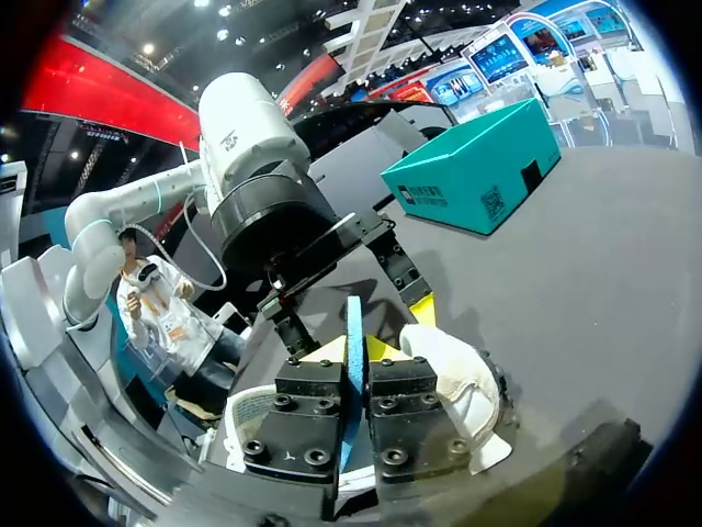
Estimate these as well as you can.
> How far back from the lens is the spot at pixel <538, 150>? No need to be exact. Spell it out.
Three hundred four millimetres.
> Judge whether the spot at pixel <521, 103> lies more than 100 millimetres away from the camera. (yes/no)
Yes.
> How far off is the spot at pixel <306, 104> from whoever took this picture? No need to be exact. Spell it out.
Five thousand four hundred millimetres.
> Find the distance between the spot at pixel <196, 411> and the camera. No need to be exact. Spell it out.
One thousand twenty-one millimetres.
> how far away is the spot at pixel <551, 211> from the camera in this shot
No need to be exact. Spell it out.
Two hundred fifty-two millimetres.
